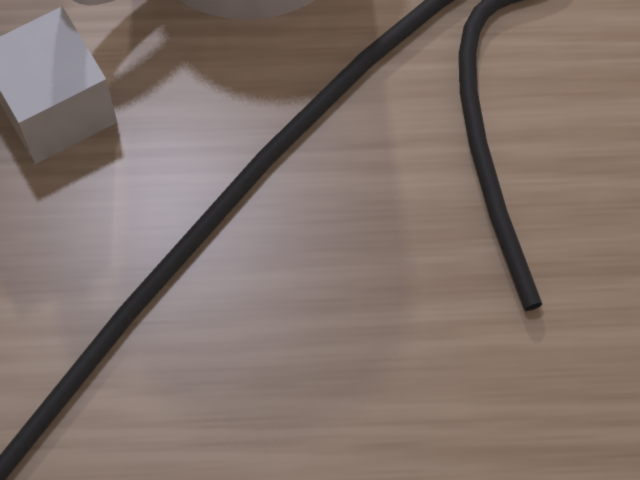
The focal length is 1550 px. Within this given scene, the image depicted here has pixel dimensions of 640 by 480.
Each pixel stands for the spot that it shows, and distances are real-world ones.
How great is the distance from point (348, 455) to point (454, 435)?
32 mm

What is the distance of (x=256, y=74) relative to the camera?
19.86 inches

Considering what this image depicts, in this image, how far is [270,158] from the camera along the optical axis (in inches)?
19.19

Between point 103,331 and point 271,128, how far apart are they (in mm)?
86

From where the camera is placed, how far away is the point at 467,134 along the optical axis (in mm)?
493

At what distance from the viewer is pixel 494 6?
0.51 metres

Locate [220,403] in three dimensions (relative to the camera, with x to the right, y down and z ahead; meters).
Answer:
(-0.030, 0.049, 0.463)

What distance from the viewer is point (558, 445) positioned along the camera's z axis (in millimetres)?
458

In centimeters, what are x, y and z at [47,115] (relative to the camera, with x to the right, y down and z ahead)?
(-8.3, -3.8, 47.0)

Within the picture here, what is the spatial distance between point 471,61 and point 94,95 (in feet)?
0.40

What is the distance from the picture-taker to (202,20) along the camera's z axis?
512mm

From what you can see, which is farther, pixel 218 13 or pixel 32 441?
pixel 218 13

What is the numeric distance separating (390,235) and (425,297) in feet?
0.07

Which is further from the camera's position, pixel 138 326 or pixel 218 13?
pixel 218 13

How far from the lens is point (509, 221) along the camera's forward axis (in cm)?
48.0

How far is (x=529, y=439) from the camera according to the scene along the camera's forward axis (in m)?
0.46

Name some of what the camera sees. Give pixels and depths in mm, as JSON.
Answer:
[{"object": "block", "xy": [52, 86], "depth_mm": 469}]
